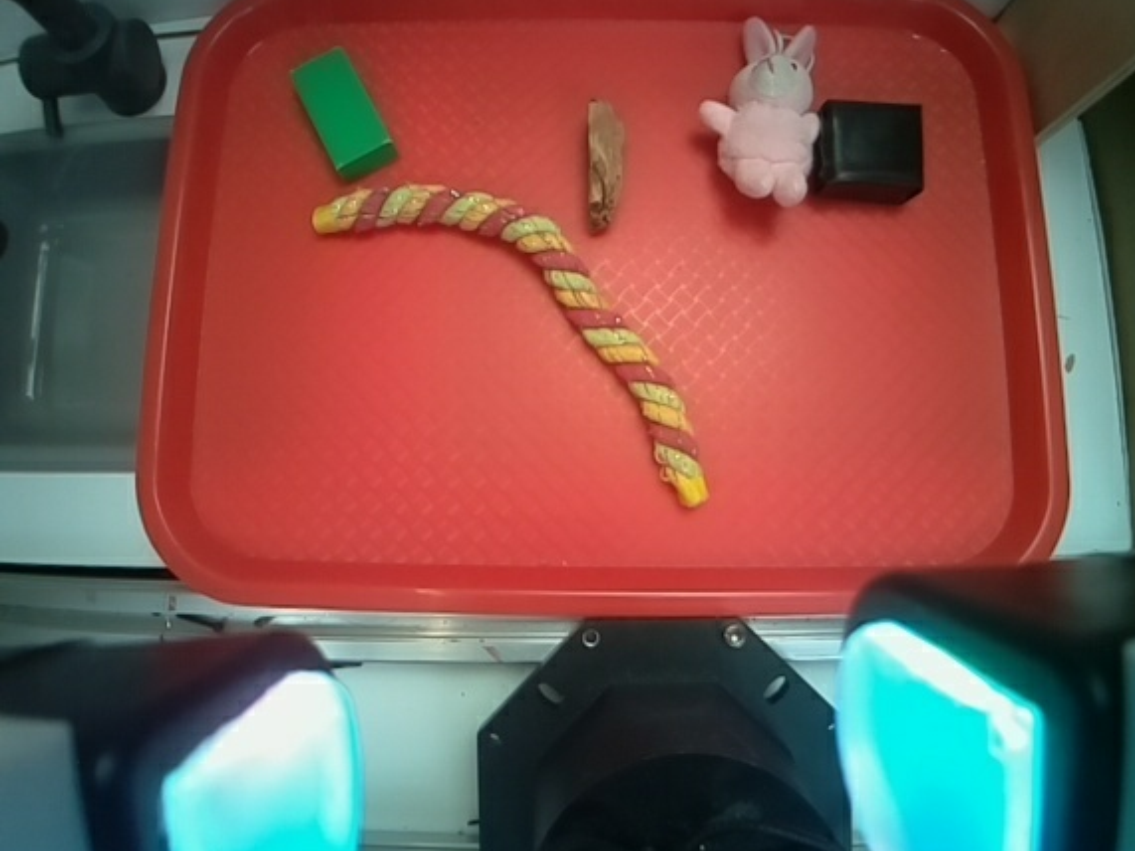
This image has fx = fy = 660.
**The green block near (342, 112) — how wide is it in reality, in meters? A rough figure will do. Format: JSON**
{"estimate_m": 0.03}

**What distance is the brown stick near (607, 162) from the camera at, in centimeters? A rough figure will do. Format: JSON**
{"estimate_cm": 28}

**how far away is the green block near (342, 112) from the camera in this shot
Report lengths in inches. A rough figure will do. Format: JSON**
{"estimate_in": 12}

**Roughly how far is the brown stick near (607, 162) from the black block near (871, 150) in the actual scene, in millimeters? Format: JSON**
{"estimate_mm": 117}

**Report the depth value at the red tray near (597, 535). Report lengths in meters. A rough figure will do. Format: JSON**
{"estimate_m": 0.29}

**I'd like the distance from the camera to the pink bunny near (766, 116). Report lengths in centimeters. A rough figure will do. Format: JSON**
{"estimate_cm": 28}

